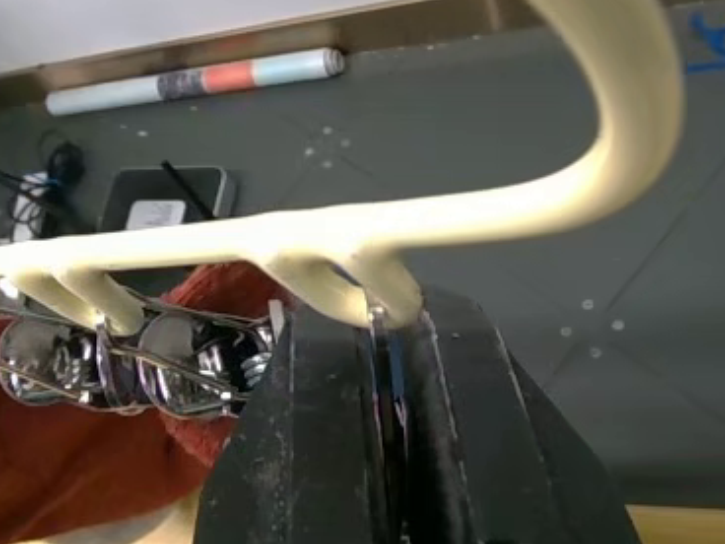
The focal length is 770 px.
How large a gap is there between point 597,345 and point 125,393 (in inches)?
35.08

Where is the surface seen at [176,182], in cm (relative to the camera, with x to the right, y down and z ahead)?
(-28.7, -13.9, 116.3)

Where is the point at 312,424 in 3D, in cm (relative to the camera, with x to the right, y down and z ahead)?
(-0.4, 1.3, 6.8)

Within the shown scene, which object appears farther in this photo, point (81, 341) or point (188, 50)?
point (188, 50)

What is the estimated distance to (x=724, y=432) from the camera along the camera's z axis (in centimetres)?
87.5

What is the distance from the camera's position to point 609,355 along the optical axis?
3.048ft

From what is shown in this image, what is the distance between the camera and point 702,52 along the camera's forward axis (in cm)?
100.8

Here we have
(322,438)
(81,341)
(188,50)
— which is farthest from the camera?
(188,50)

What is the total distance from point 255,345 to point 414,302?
31 mm

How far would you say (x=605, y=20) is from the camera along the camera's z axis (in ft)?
0.204

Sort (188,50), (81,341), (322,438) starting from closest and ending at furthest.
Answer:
(322,438)
(81,341)
(188,50)

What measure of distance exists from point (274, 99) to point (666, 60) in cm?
119.0

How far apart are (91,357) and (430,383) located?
0.054 metres

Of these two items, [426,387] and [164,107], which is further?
[164,107]

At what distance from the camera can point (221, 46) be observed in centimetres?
123.0

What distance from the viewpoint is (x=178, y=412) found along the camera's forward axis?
103mm

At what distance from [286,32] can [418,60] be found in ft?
0.689

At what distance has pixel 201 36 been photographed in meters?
1.222

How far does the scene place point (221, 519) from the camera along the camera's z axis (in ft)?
0.205

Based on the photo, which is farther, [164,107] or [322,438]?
[164,107]

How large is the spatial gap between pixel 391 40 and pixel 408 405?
1.156 m

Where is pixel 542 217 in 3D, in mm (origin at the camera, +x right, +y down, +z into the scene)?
(16, -5, 69)

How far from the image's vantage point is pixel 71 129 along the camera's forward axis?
1363 mm
